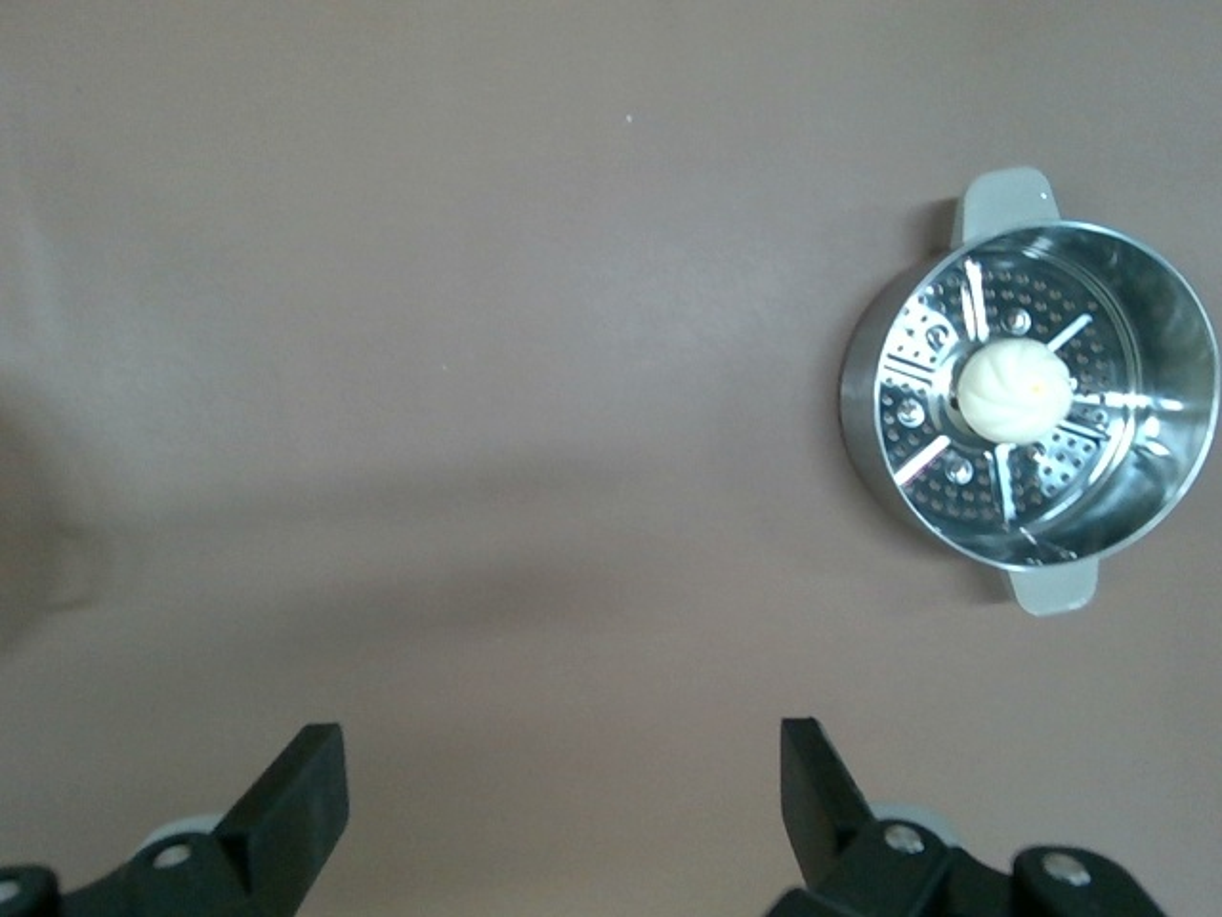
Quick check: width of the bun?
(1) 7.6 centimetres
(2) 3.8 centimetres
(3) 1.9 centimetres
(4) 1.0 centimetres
(1)

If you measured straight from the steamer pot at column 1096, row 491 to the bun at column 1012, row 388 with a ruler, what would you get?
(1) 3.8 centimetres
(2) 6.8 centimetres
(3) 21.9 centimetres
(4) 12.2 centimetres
(4)

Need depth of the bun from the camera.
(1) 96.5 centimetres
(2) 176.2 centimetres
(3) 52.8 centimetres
(3)

